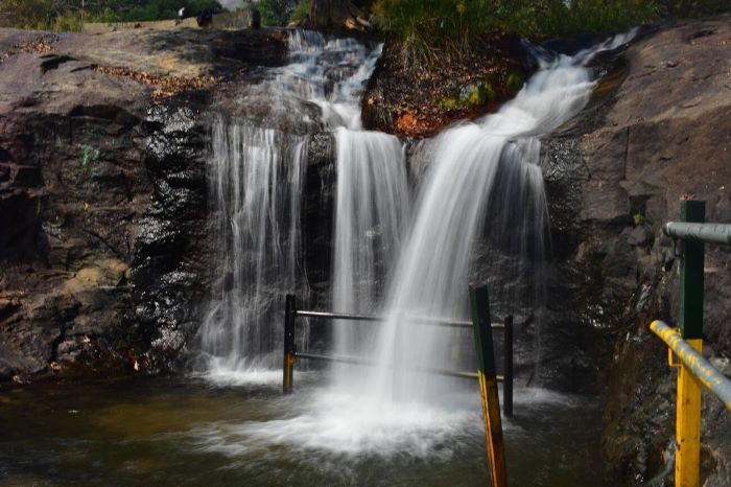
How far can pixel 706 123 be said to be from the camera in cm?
620

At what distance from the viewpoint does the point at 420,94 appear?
34.9 ft

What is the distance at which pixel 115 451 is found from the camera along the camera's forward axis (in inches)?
207

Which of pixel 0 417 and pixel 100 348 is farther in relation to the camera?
pixel 100 348

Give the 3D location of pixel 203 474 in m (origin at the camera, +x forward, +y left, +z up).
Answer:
(4.81, 1.21, -1.72)

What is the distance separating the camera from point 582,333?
23.3ft

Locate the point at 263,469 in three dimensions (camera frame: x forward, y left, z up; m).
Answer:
(4.91, 0.78, -1.72)

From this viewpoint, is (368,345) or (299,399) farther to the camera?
(368,345)

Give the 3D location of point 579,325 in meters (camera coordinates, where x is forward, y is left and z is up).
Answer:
(7.14, -2.36, -0.91)

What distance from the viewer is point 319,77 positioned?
11672 millimetres

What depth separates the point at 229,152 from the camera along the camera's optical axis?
899cm

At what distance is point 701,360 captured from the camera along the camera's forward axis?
1.92 m

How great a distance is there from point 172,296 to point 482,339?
6326 mm

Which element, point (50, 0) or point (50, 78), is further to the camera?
point (50, 0)

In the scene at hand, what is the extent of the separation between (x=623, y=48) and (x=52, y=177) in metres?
9.14

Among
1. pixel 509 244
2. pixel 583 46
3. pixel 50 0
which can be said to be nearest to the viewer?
pixel 509 244

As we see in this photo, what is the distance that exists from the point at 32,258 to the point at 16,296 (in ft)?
1.98

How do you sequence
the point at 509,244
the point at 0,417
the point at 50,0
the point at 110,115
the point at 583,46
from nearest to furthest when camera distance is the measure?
the point at 0,417
the point at 509,244
the point at 110,115
the point at 583,46
the point at 50,0

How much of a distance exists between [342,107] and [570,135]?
446 cm

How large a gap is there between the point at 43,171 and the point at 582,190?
7072 mm

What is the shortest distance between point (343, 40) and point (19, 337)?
8152mm

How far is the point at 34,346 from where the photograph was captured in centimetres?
792

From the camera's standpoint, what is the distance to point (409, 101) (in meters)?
10.6
